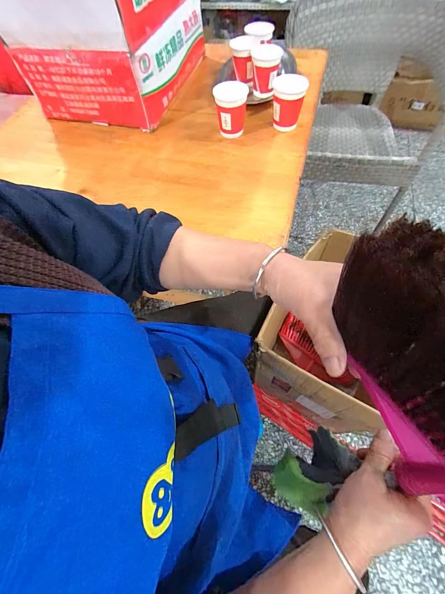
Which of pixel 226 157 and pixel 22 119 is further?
pixel 22 119

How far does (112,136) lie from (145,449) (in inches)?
26.68

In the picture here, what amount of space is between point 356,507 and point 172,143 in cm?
68.3

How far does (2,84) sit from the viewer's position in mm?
1181

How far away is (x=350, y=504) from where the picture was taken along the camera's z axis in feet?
0.80

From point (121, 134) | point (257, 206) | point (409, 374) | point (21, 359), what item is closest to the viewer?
point (21, 359)

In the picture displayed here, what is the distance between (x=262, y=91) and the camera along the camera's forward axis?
631 millimetres

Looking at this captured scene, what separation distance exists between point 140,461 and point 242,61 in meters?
0.81

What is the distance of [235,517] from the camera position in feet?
1.28

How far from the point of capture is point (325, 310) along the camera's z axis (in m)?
0.21

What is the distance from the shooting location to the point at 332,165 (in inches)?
37.34

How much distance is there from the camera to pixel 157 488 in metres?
0.19

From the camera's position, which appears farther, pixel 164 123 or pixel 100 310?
pixel 164 123

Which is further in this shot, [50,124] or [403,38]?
[403,38]

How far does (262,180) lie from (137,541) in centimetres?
53.5

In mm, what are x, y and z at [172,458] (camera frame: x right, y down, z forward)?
(-38, 125, 207)

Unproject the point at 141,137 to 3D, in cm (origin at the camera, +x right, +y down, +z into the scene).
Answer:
(-18.7, -37.3, 61.1)

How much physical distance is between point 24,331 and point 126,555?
0.498ft

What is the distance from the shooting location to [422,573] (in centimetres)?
70.4

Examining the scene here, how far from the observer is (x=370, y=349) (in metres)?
0.20

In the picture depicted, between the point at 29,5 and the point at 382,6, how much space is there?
3.314 ft

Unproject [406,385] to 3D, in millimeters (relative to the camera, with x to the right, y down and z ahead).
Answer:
(136, 65, 191)

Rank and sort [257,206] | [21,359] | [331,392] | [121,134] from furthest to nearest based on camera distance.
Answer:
[121,134], [331,392], [257,206], [21,359]
